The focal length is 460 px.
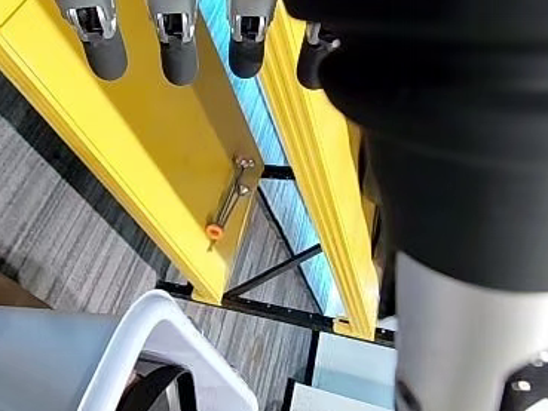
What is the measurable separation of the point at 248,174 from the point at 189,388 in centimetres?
61.2

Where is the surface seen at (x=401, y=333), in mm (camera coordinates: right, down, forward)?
(20, 21, 81)

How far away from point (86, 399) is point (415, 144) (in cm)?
34.0

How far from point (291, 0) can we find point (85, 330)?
0.40 m

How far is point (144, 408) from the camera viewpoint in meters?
0.47

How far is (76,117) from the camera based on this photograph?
582 mm

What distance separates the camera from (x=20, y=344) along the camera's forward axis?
40.6cm

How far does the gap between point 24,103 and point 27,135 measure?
2.13 inches

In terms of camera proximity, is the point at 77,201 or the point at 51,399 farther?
the point at 77,201

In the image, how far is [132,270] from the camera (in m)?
1.05

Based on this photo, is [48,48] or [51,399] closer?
[51,399]

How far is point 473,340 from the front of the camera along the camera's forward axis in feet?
0.23

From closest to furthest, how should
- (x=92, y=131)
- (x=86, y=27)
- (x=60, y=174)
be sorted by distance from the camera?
(x=86, y=27) < (x=92, y=131) < (x=60, y=174)

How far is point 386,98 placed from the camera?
58 mm

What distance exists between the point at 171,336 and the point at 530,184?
43.6cm

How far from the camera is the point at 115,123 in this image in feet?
2.13

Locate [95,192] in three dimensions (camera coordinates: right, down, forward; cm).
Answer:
(-35.8, -2.6, 89.5)

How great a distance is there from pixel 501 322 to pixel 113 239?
977mm

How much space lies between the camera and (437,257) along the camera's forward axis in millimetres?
67

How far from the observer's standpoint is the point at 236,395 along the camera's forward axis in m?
0.61

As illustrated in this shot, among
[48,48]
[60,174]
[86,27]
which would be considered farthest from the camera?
[60,174]

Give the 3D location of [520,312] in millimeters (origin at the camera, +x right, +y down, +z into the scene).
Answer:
(31, 14, 67)

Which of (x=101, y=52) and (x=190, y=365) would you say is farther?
(x=190, y=365)
